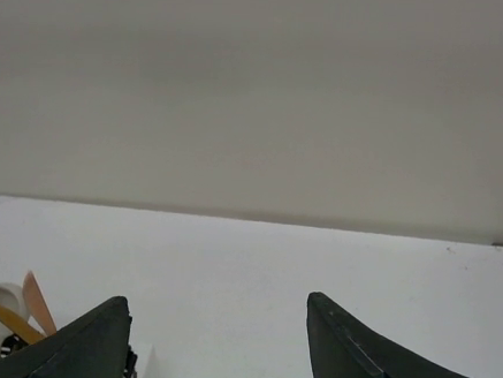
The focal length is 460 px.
| fingertip approach offset of the slim copper-brown utensil handle at (x=36, y=301) | 5 inches. |
| the slim copper-brown utensil handle at (x=36, y=301) sideways correction | Left 7 inches. |
